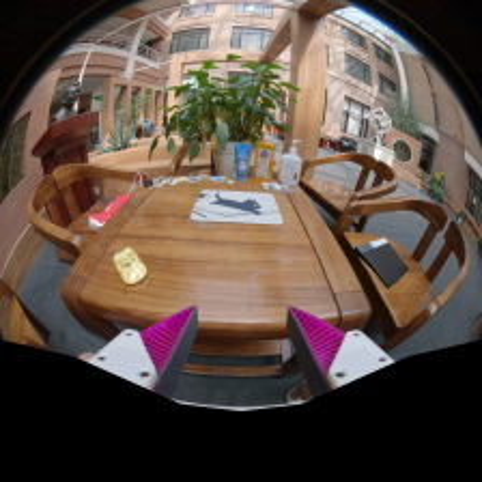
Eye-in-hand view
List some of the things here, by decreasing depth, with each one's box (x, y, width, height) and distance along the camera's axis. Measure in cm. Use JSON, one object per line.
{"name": "wooden chair", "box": [299, 153, 99, 66], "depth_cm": 111.9}
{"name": "wooden chair", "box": [168, 142, 47, 34], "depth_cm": 107.1}
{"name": "green potted plant", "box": [166, 60, 133, 114], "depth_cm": 91.9}
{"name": "white pump bottle", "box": [278, 140, 23, 45], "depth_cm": 70.3}
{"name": "blue tube", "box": [235, 142, 17, 39], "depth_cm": 69.4}
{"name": "yellow package", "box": [254, 140, 21, 41], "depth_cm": 67.9}
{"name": "red and white box", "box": [88, 194, 43, 36], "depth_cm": 66.6}
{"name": "black notebook", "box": [355, 239, 54, 49], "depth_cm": 66.1}
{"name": "white mouse pad", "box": [192, 189, 90, 35], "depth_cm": 57.0}
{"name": "yellow package", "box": [114, 247, 32, 37], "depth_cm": 33.1}

